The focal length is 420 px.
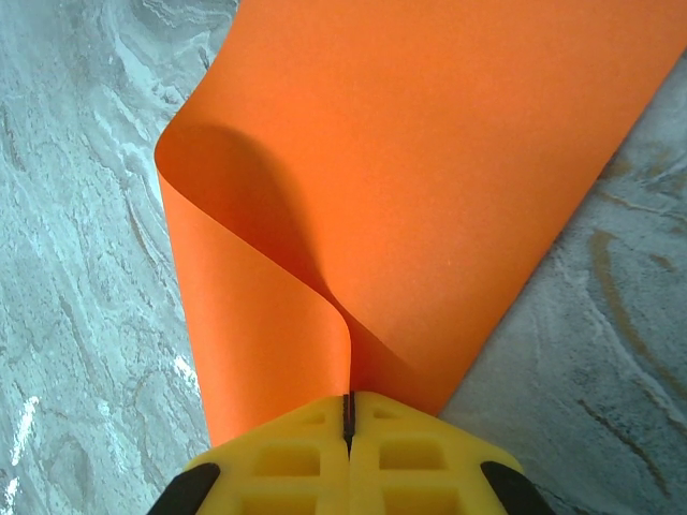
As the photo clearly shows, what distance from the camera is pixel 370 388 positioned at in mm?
91

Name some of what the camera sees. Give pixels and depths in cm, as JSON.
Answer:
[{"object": "table", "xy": [75, 215], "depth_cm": 15.7}, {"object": "sheet", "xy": [429, 150], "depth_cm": 8.2}]

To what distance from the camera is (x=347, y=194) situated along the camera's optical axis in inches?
3.59

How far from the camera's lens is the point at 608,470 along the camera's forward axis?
71mm

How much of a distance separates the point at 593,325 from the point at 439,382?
3.0cm

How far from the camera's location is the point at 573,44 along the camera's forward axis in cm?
6.8

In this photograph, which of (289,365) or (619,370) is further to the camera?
(289,365)

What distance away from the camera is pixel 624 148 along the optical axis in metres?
0.068

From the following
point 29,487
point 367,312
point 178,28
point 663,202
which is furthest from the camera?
point 29,487

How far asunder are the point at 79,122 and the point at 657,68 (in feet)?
0.563

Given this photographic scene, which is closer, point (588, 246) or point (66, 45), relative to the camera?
point (588, 246)

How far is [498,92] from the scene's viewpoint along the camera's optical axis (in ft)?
0.243

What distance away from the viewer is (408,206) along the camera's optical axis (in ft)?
0.278

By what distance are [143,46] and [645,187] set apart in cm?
14.1

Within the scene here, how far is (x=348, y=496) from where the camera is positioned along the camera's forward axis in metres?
0.055

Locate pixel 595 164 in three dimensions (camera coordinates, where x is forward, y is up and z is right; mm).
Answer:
(69, 16, 42)

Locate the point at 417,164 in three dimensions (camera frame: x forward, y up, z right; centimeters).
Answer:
(8.3, 1.9, 1.4)

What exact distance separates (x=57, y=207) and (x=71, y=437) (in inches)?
3.62
